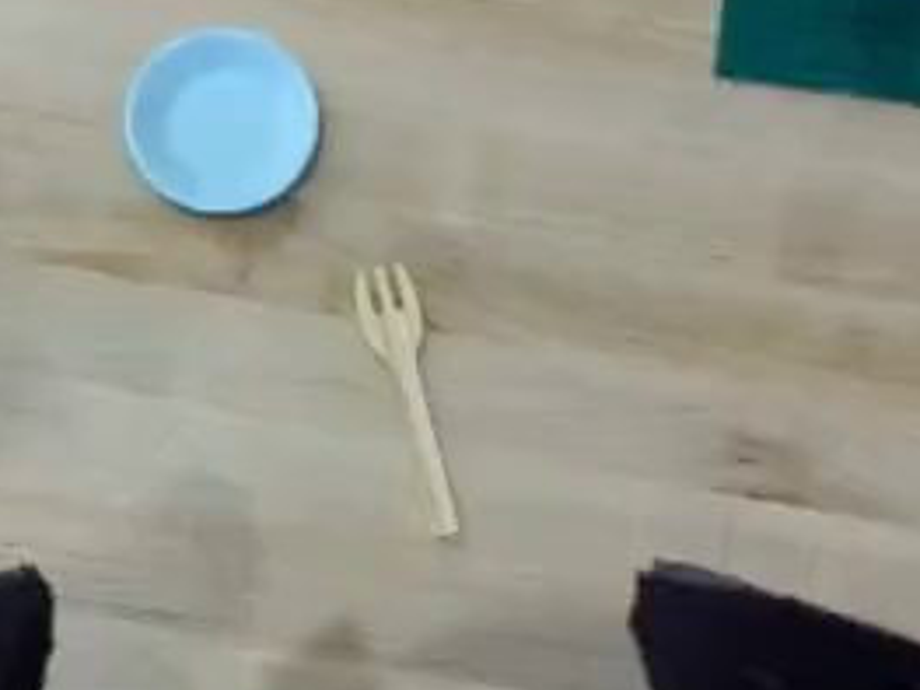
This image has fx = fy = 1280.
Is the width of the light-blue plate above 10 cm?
No.

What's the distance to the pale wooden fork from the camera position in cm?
Around 51.6 cm.

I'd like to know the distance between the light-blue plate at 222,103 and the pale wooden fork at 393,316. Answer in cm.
Around 11.5 cm.

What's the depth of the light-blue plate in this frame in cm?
Around 52.9 cm.

